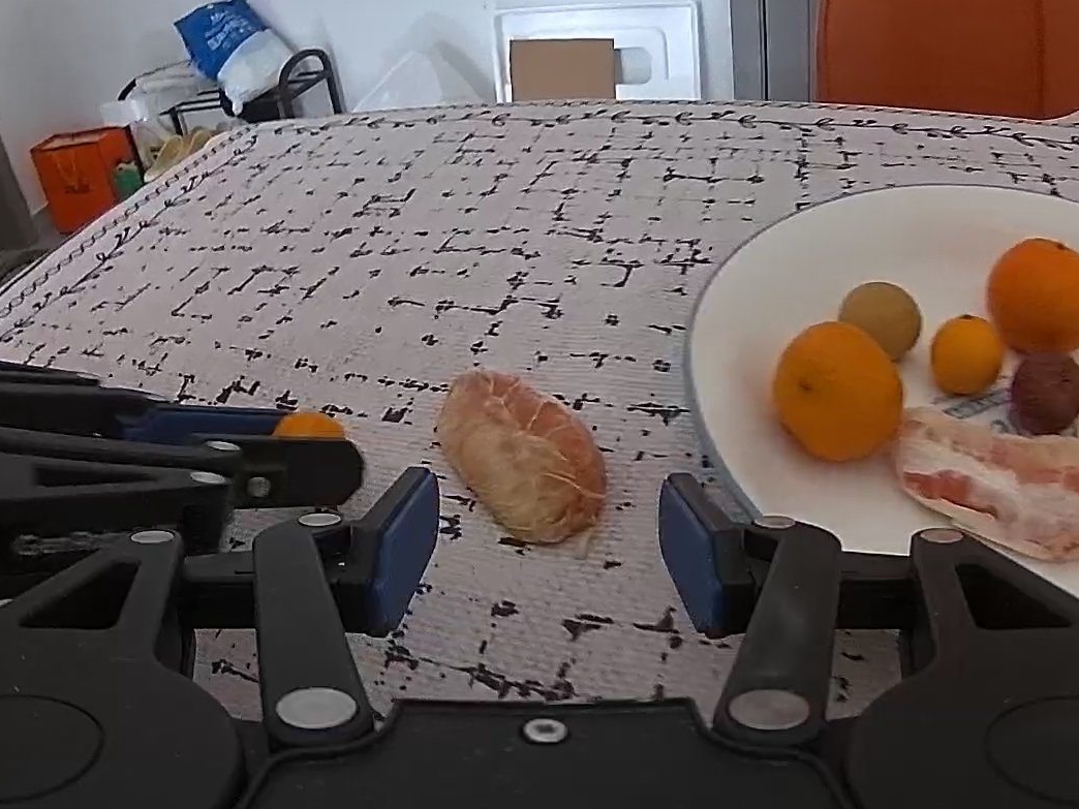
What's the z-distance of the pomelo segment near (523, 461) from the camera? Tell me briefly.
21.0cm, roughly.
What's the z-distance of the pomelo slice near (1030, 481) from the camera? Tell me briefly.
16.1cm, roughly.
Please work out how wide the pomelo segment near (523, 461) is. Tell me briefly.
About 3.6cm across.
